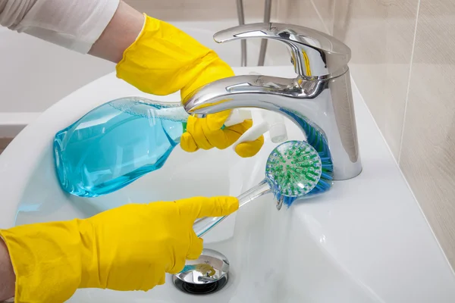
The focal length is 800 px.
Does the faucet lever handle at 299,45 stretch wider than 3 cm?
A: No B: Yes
B
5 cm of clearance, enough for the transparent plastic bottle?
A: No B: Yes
A
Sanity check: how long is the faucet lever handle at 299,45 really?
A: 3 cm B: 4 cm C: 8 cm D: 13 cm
D
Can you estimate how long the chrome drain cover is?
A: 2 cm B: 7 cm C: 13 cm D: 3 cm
B
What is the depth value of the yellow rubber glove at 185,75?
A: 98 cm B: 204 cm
A
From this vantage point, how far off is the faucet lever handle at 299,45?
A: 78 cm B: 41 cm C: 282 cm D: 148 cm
A
